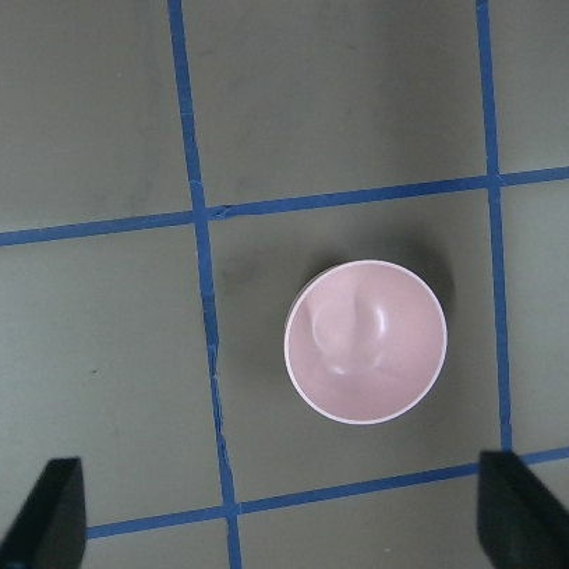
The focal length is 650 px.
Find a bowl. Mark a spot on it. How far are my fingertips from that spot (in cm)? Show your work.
Where the fingertips would meet: at (277, 469), depth ~ 16.0 cm
Bowl: at (367, 324), depth ~ 51.0 cm
Ahead = object depth - fingertip depth = 51.0 - 16.0 = 35.0 cm
Right of the fingertips ~ 9.8 cm
Down from the fingertips ~ 1.1 cm
Distance = sqrt(ahead**2 + right**2 + down**2) = sqrt(35.0**2 + 9.8**2 + 1.1**2) = 36.4 cm
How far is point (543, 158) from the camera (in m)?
0.517
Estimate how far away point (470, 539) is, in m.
0.542
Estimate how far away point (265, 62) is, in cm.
48.3
